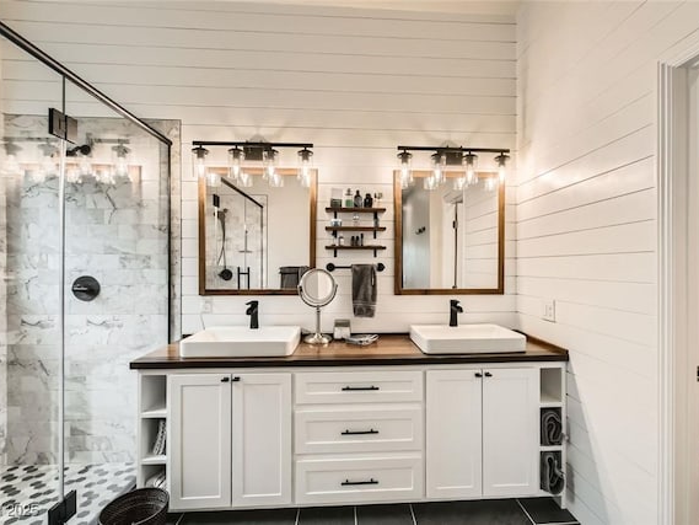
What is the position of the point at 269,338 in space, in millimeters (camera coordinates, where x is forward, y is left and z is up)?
(2220, 476, -458)

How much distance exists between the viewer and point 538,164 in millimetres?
2240

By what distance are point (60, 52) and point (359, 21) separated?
6.36ft

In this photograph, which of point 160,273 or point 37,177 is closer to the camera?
point 37,177

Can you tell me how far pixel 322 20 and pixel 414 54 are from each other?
0.66 meters

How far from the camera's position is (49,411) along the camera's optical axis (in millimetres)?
2067

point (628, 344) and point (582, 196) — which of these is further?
point (582, 196)

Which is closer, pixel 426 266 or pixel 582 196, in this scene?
pixel 582 196

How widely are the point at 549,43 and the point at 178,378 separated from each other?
275 centimetres

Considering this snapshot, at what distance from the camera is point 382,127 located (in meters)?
2.51

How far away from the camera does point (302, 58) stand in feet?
8.10

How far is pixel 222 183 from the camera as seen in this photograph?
2452 mm

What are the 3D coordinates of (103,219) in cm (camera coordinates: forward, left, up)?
(228, 148, 26)

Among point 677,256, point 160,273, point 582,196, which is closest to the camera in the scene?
point 677,256

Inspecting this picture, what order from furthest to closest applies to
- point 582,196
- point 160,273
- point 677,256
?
point 160,273 > point 582,196 > point 677,256

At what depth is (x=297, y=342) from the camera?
2.23 metres

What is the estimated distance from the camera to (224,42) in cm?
245

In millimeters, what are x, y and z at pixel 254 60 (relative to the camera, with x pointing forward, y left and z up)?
(2464, 626, 1341)

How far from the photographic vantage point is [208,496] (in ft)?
6.19

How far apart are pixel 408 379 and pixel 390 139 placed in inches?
62.0

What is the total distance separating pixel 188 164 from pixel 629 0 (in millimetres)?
2481

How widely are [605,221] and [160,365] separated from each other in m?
2.23

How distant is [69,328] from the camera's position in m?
2.09
